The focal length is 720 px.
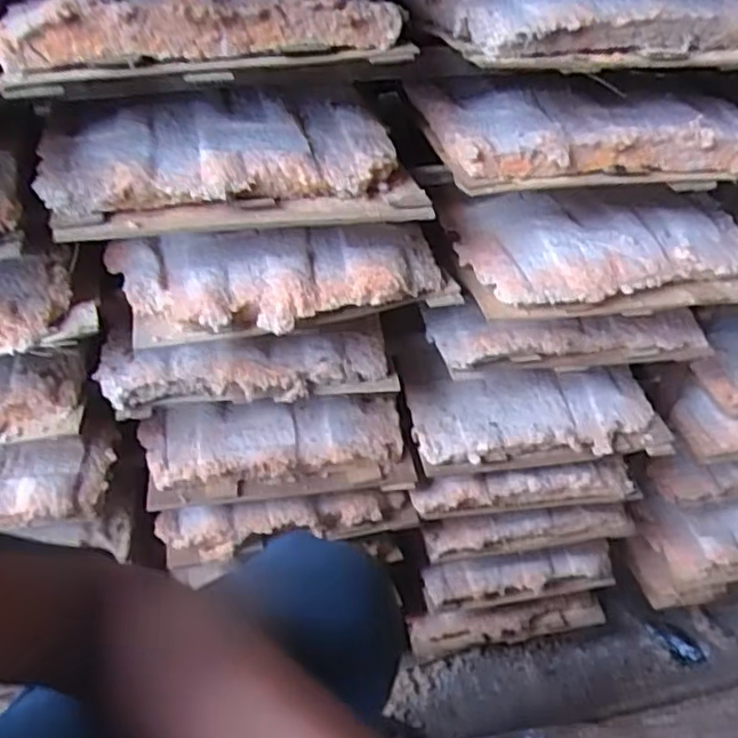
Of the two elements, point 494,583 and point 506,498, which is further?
point 494,583

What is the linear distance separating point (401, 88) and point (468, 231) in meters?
0.117

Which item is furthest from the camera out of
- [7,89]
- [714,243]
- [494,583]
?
[494,583]

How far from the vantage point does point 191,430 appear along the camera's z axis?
605mm

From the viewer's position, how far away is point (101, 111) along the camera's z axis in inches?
18.51

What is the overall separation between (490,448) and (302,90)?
0.315 metres

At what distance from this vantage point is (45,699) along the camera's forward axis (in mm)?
410

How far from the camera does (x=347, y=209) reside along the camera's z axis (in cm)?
43.7

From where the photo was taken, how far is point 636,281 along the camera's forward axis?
49.1 cm

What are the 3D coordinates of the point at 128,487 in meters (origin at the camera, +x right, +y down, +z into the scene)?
(-0.217, 0.107, 0.645)

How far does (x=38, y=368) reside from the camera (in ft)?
1.766

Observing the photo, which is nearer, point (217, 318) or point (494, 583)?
point (217, 318)

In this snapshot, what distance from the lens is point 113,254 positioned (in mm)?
493

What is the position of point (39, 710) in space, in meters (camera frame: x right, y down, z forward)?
(-0.188, 0.194, 0.407)

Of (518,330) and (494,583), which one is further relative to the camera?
(494,583)

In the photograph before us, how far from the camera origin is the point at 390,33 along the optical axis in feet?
1.260

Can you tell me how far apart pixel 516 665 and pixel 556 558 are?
0.620ft

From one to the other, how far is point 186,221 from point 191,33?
102mm

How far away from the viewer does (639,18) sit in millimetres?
391

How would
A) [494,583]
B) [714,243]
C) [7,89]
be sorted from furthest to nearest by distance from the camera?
[494,583]
[714,243]
[7,89]

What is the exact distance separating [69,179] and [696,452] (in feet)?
1.992

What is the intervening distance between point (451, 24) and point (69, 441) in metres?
0.421

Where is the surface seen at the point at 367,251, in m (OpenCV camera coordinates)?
(-0.001, -0.079, 0.483)
